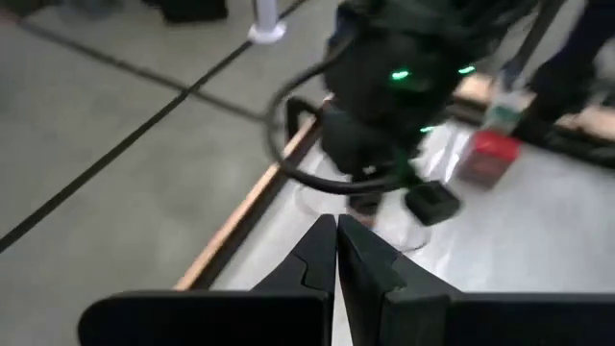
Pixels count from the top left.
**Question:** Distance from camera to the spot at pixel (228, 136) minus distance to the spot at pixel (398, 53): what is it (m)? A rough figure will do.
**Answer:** 1.6 meters.

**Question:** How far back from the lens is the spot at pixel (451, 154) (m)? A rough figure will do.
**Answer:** 0.6 meters.

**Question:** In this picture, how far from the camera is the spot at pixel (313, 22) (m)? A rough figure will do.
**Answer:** 2.6 meters.

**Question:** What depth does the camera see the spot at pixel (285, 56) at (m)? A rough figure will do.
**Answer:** 2.3 meters.

